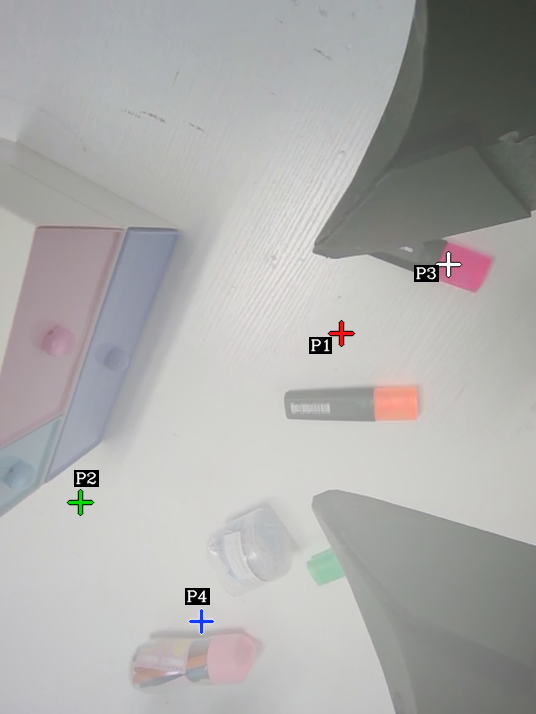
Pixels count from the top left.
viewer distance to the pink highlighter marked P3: 0.300 m
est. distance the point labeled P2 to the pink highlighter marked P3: 0.425 m
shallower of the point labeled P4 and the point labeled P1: The point labeled P1
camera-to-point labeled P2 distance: 0.463 m
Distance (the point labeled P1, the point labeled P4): 0.352 m
